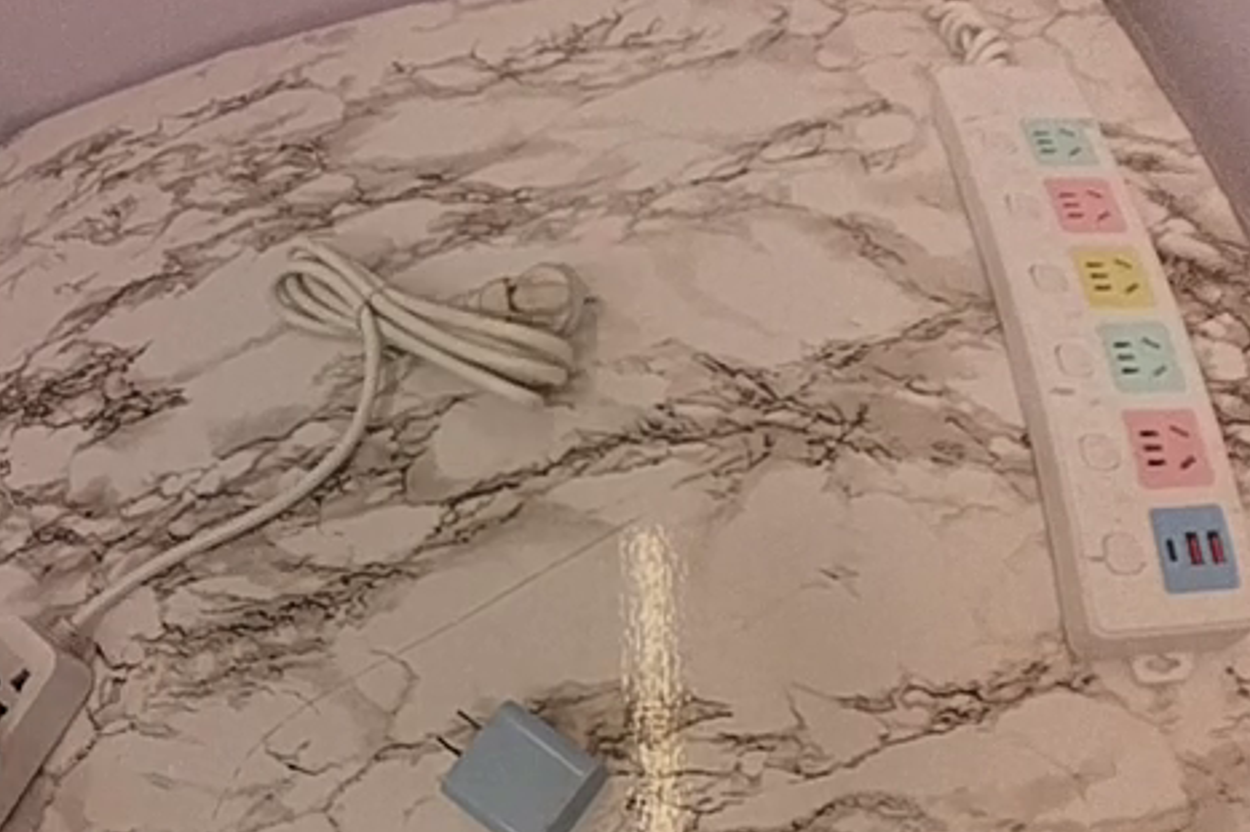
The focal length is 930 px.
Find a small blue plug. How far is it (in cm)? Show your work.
Location: (525, 782)
Edge pixels: (472, 743), (577, 820)
Size in pixels = sqrt((577 - 472)^2 + (820 - 743)^2) = 130 px
True size ≈ 4.6 cm
Depth = focal length * true size / size in pixels = 930 * 4.6 / 130 = 32.9 cm
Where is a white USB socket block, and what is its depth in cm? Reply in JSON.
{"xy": [6, 686], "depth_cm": 38.4}
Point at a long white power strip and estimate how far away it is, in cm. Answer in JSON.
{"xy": [1114, 343], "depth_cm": 31.0}
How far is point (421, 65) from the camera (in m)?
0.535
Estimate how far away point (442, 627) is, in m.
0.368
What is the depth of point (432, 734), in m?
0.350
